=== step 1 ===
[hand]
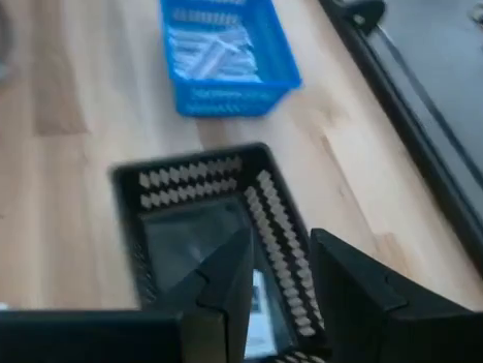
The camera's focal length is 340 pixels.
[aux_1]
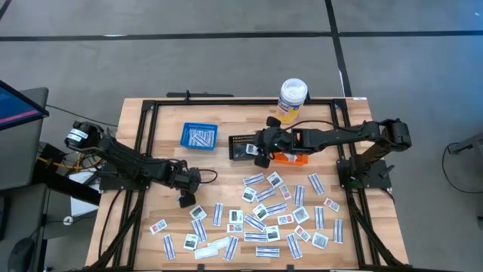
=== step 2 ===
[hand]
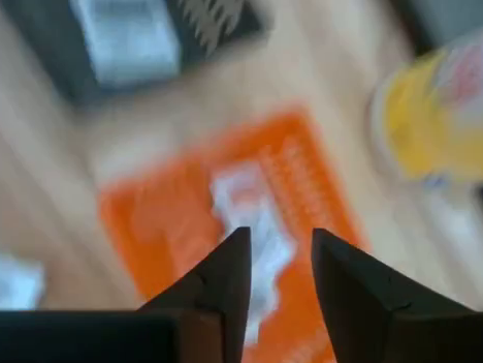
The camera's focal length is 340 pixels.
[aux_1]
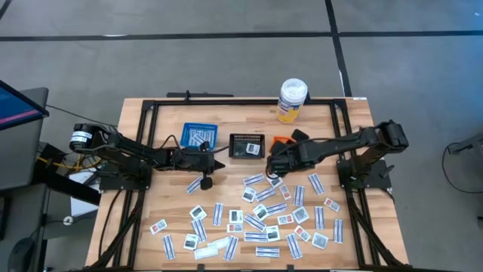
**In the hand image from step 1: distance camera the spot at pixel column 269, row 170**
243 mm

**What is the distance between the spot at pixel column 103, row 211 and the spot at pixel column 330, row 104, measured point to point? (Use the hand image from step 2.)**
181 mm

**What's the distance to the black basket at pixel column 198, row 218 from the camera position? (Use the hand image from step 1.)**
264 mm

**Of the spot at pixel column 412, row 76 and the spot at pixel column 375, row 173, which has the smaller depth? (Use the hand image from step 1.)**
The spot at pixel column 375, row 173

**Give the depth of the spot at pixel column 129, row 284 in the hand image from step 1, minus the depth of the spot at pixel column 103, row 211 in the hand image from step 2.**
51 mm

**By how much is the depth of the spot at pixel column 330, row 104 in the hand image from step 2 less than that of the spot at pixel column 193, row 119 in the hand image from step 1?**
53 mm

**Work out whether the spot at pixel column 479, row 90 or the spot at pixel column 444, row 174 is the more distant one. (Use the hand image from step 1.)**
The spot at pixel column 479, row 90

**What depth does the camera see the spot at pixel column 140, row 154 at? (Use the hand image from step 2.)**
193 mm

